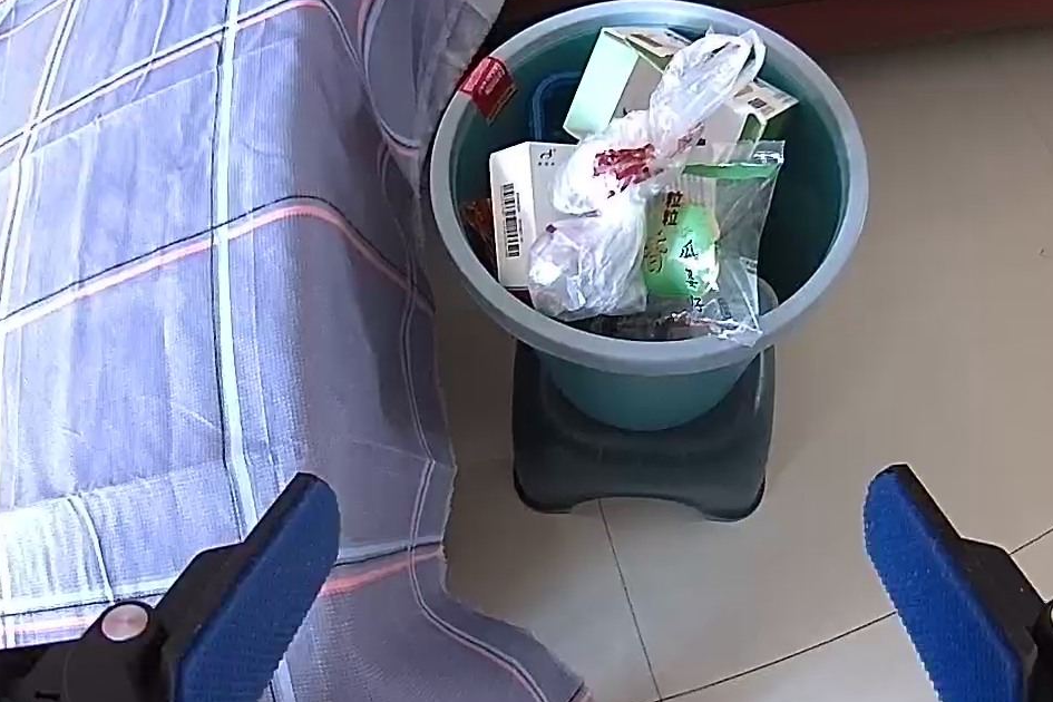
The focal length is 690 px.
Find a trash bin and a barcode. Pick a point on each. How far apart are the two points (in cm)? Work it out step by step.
Trash bin: pixel (826, 145), depth ≈ 37.6 cm
Barcode: pixel (510, 195), depth ≈ 34.3 cm
Gap across the image ≈ 17.9 cm
Depth gap = 37.6 − 34.3 = 3.3 cm
Total distance = √(gap across the image² + depth gap²) = √(17.9² + 3.3²) = 18.2 cm
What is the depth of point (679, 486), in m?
0.617
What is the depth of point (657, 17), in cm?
40.3
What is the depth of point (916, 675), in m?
0.606
